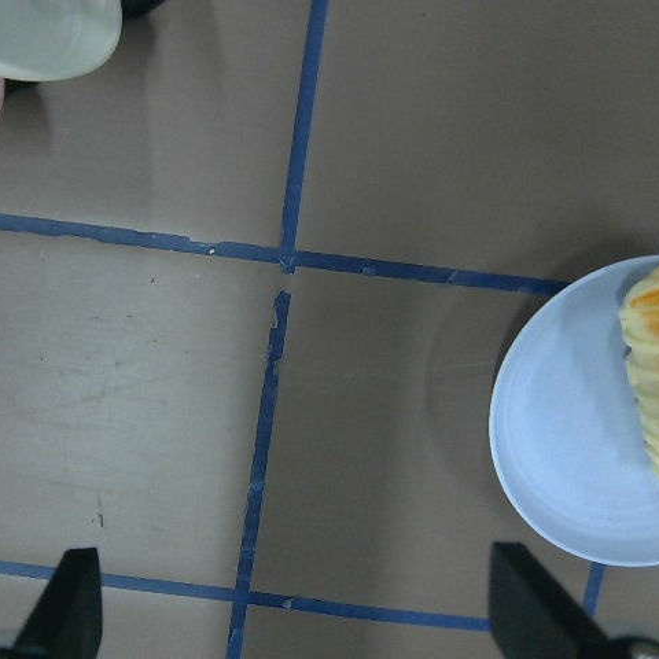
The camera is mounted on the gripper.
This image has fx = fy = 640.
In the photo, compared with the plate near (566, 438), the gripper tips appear lower.
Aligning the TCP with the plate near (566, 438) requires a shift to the right.
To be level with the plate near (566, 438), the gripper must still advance 10 inches.
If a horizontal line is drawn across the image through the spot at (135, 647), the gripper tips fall above it.
